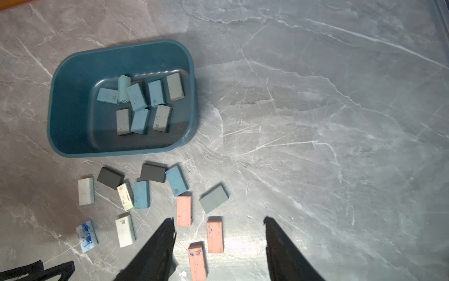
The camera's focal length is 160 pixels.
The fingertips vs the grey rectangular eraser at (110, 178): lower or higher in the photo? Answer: Lower
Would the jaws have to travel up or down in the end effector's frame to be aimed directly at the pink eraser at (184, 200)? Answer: down
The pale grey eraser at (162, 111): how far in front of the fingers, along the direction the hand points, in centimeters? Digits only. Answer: 21
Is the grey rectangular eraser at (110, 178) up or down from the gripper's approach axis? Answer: down
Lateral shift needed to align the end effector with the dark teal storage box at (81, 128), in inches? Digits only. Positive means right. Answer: -10
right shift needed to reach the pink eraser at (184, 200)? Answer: No
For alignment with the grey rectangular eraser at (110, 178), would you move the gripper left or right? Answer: left
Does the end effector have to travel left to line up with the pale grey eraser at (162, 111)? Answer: Yes
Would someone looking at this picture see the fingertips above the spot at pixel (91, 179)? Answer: No
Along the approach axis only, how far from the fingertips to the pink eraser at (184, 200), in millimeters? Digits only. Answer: 131
